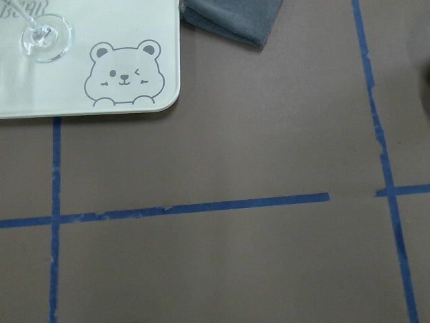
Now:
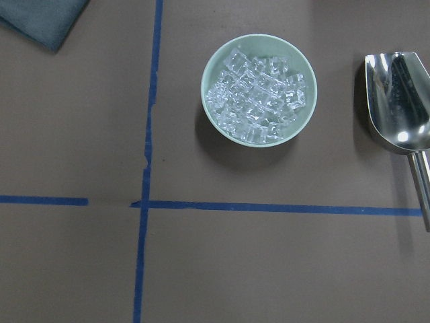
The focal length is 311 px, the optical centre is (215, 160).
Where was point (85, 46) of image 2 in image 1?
[289, 39]
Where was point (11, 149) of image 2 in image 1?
[235, 151]
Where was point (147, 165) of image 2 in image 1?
[383, 150]
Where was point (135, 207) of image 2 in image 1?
[381, 196]
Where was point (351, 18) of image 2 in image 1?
out of view
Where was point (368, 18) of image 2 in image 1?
out of view
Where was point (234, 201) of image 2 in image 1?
out of view
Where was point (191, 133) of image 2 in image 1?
[421, 111]
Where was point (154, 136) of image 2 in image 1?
[382, 119]
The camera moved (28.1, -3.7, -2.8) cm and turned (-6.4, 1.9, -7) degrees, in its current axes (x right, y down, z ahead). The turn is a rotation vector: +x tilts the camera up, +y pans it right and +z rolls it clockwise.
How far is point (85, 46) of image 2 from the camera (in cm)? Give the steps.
In image 1: (289, 39)
Lens distortion: small
Without the rotation = (289, 39) rotated by (6.4, -1.9, 7) degrees = (299, 8)
Parallax in x = 299 - 85 = 214 px
Pixels from centre = 299 - 215 = 84 px
Depth = (focal length * move right - pixels from centre * move ahead) / parallax = (311 * 28.1 - 84 * (-2.8)) / 214 = (8739.1 - (-235.2)) / 214 = 8974.3 / 214 = 41.9 cm
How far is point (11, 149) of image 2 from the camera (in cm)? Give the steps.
In image 1: (235, 151)
Lens distortion: small
Without the rotation = (235, 151) rotated by (6.4, -1.9, 7) degrees = (228, 118)
Parallax in x = 228 - 11 = 217 px
Pixels from centre = 228 - 215 = 13 px
Depth = (focal length * move right - pixels from centre * move ahead) / parallax = (311 * 28.1 - 13 * (-2.8)) / 217 = (8739.1 - (-36.4)) / 217 = 8775.5 / 217 = 40.4 cm
